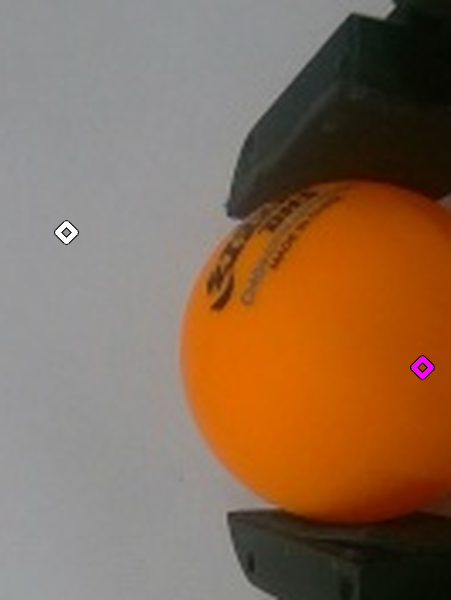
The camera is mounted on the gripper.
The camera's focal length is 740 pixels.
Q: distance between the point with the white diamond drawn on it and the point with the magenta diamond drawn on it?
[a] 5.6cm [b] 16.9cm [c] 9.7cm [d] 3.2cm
c
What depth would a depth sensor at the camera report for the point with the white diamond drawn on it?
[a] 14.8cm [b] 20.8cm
a
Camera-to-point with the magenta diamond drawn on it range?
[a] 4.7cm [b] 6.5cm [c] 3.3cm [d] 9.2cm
b
